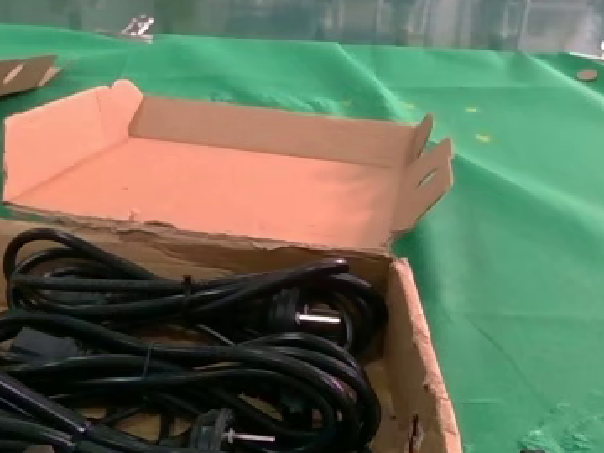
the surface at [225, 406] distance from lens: 0.287 m.
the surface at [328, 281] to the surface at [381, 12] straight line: 2.801 m.
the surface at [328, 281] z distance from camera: 0.330 m.
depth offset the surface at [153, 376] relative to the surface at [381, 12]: -2.642 m.
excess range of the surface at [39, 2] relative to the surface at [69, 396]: 2.732 m.
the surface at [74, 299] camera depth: 0.328 m.
